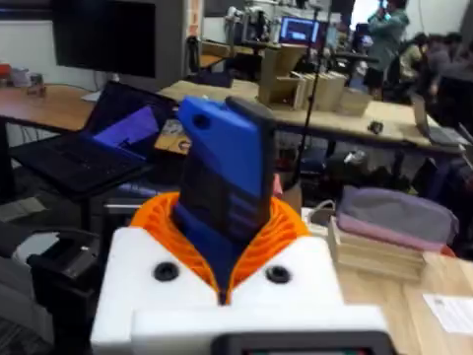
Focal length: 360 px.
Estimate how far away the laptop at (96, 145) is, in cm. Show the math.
Physical span ≈ 40.1 cm
Edges: (48, 179), (167, 98)
Span in the image = √((167 - 48)² + (179 - 98)²) = 144 px
Distance = focal length · physical span / span in the image = 360 · 40.1 / 144 = 100.2 cm
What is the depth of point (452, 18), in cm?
515.4
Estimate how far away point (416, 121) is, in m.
2.117
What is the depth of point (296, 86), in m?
2.110
